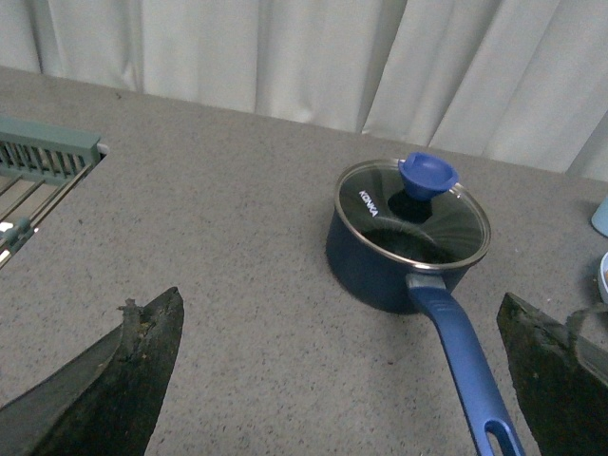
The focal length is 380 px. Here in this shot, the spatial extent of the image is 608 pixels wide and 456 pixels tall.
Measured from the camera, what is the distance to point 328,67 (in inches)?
23.82

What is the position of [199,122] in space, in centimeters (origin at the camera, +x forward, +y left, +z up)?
(63.1, 17.5, 18.7)

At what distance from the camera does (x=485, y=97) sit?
605 millimetres

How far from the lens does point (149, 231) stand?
43.8cm

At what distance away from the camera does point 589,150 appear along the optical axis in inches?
26.68

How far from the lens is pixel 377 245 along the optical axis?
13.69 inches

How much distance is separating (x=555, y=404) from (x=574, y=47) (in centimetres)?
66.6

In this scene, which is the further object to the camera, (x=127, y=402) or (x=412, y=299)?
(x=412, y=299)

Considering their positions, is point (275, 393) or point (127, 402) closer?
point (127, 402)

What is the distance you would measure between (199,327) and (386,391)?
0.181m

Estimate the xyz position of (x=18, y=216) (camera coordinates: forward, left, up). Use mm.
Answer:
(503, 382, 24)

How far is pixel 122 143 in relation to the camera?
21.91 inches

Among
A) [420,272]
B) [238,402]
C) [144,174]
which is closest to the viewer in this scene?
[238,402]

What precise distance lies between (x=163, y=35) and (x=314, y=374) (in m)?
0.572

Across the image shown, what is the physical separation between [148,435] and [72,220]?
16.78 inches

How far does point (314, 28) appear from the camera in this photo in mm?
578

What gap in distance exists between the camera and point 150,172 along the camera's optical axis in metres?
0.518

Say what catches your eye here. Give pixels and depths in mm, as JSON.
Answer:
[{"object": "handle", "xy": [465, 366], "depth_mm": 256}, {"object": "pot", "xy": [404, 253], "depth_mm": 346}, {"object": "green rack", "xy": [44, 157], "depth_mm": 565}]
